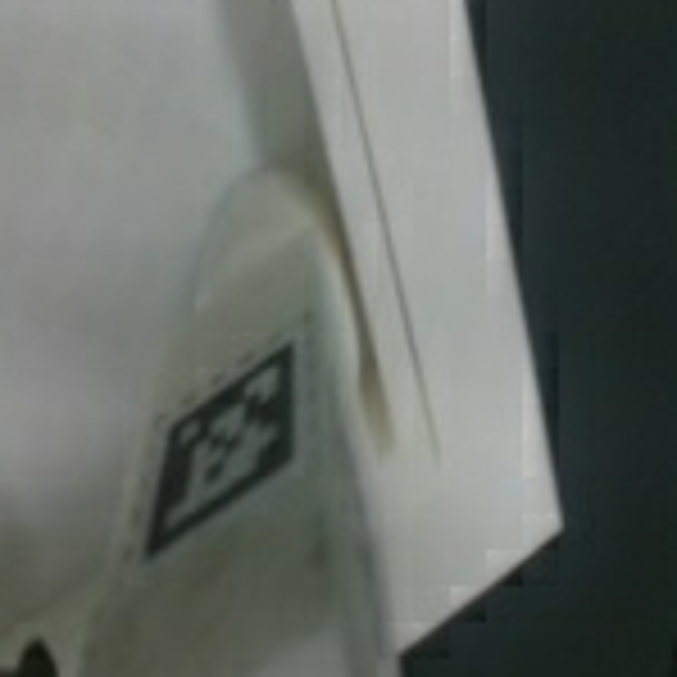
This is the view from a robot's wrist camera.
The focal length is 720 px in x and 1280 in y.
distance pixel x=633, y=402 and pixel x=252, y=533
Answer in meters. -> 0.128 meters.
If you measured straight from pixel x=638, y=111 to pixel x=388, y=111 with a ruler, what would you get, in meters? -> 0.069 meters.
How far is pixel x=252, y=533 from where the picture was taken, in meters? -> 0.085 meters.
